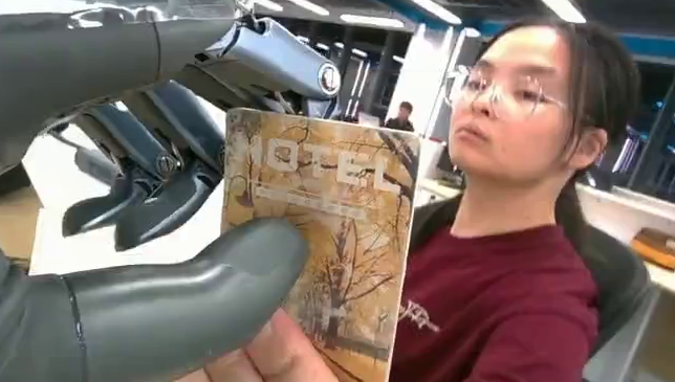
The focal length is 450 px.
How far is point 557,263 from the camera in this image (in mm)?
535

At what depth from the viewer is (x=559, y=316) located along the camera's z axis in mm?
487

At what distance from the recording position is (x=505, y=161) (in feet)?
1.777

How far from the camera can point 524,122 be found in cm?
52.3

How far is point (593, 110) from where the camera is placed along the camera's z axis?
0.515m

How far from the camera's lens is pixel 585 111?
51.5 cm
